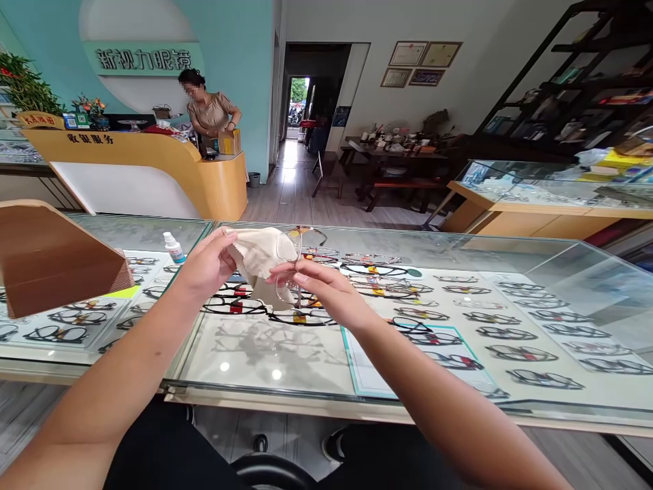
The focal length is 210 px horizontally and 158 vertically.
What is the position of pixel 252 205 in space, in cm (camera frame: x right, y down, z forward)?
(-88.8, -63.0, 241.6)

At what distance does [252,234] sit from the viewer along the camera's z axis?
273mm

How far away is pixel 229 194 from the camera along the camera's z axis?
1.778m

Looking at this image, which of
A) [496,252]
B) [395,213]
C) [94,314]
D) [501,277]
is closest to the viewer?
[94,314]

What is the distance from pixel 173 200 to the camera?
1.663 meters

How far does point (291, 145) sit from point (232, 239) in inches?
325.63

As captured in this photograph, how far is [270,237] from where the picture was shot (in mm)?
280

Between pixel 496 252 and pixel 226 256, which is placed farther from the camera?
pixel 496 252

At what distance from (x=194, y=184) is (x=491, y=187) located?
8.581ft

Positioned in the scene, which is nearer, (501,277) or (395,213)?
(501,277)

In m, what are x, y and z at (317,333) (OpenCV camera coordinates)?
(-0.030, 0.321, 0.596)

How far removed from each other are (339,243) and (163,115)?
3212 mm

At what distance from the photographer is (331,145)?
4.400 m

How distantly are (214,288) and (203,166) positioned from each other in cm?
183.2

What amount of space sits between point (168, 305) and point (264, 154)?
3.313 m

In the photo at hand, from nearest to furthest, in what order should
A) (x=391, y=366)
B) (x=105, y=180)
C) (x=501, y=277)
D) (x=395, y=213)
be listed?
(x=391, y=366) < (x=501, y=277) < (x=105, y=180) < (x=395, y=213)

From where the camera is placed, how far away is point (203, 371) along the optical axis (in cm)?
43.0

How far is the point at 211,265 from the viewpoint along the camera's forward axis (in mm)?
240

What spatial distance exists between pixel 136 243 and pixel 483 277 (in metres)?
1.426

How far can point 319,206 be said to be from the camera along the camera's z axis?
286.4 centimetres

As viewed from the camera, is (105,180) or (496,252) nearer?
(496,252)

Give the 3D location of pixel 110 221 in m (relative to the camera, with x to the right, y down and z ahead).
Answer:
(-1.062, -0.157, 0.803)

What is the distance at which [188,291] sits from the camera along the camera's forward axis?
22.9 centimetres
